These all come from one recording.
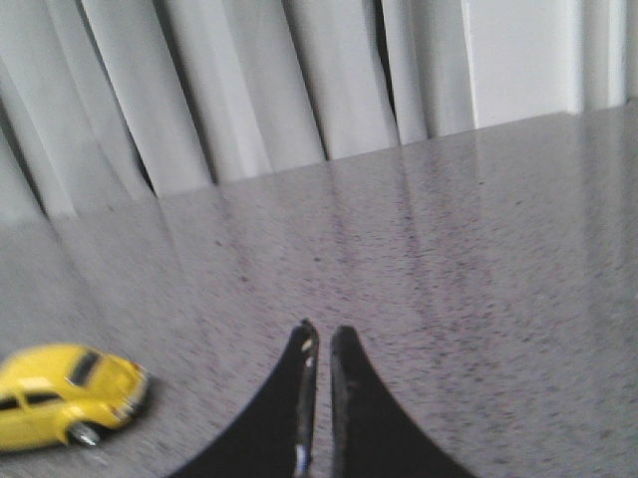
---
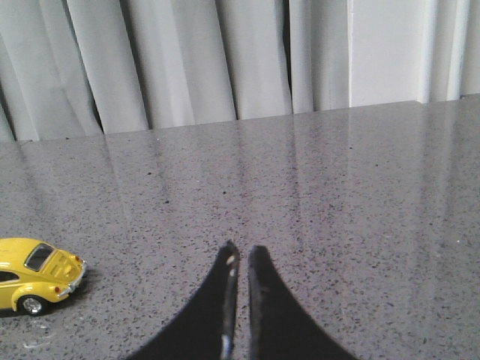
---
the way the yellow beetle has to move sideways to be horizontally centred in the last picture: right.
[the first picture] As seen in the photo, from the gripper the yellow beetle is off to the left.
